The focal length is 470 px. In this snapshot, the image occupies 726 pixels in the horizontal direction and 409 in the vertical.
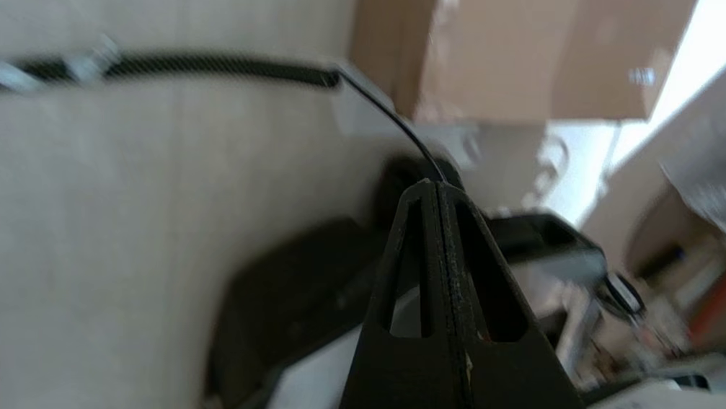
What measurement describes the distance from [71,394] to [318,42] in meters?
0.55

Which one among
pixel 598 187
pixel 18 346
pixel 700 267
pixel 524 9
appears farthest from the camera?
pixel 700 267

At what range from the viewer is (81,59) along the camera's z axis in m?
0.43

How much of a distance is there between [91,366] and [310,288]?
0.33 metres

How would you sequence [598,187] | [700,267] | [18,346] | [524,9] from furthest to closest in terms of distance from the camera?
1. [700,267]
2. [598,187]
3. [18,346]
4. [524,9]

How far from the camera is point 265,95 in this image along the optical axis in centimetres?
52.1

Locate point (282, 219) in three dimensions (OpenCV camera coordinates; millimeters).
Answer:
(-104, 20, 618)

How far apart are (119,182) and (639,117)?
0.61 meters

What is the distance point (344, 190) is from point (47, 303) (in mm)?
368

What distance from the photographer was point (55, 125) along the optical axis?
0.45m

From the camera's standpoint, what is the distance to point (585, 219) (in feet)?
2.95

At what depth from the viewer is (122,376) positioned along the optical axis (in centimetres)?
64.6

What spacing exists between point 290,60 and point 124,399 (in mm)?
523

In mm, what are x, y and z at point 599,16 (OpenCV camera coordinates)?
(244, -193, 468)

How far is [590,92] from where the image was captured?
50.9cm

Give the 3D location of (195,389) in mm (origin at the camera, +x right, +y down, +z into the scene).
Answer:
(-253, 281, 712)

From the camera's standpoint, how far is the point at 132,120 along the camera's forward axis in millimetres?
476

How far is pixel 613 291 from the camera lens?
54.5 centimetres

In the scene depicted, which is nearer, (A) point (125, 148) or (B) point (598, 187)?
(A) point (125, 148)

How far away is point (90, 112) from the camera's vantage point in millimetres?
457

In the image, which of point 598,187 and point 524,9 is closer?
point 524,9

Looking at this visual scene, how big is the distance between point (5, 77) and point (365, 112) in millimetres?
349
